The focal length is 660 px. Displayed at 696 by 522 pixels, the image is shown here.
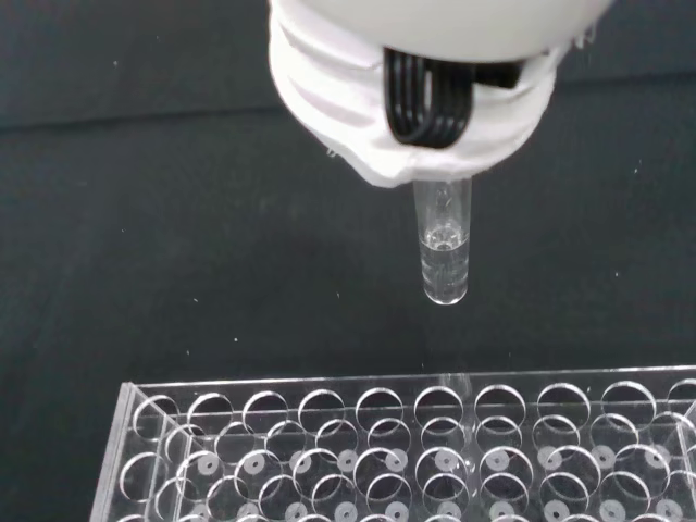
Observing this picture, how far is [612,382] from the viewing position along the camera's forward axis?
31.6 centimetres

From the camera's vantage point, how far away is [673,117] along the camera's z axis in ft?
1.36

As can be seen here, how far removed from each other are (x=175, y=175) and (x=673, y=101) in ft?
1.06

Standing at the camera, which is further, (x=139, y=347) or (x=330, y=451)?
(x=139, y=347)

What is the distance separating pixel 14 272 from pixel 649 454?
370 millimetres

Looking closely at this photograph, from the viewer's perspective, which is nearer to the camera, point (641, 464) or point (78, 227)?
point (641, 464)

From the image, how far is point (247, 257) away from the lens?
39.9cm

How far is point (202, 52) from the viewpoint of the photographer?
0.51 meters

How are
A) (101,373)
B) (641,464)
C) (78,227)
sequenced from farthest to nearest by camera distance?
(78,227) > (101,373) > (641,464)

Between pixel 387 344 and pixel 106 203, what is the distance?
214 millimetres

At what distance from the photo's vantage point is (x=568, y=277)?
36.4 centimetres

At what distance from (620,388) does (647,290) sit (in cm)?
6.5

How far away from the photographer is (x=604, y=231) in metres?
0.38

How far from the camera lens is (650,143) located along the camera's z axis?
0.41 metres

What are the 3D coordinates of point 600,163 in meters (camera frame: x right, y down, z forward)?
(0.151, -0.059, 0.404)

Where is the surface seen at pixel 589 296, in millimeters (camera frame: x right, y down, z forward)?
(127, 18, 356)

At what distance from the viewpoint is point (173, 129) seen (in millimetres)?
468
